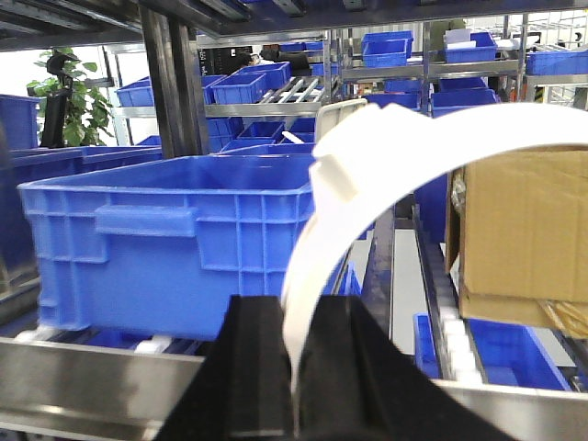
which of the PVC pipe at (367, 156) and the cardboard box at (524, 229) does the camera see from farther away the cardboard box
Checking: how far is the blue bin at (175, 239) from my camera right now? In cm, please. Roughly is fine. 47 cm
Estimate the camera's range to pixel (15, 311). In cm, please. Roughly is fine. 66 cm
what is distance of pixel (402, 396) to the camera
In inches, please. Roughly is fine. 3 in
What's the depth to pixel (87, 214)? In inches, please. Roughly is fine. 19 in
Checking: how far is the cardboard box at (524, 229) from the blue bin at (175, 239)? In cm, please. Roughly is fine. 36 cm
